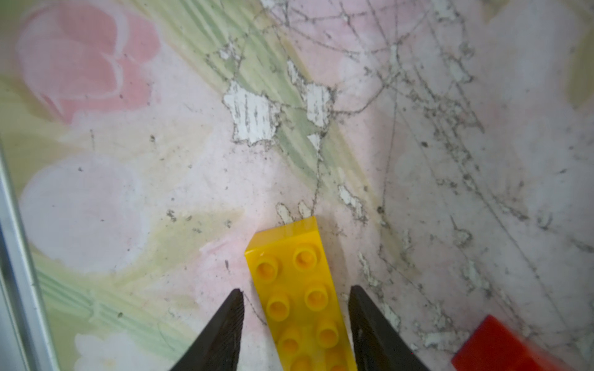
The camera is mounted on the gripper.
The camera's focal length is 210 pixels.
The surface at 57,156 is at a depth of 4.0 inches.
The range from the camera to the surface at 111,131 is 3.9 inches.
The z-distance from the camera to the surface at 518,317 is 4.1 inches.
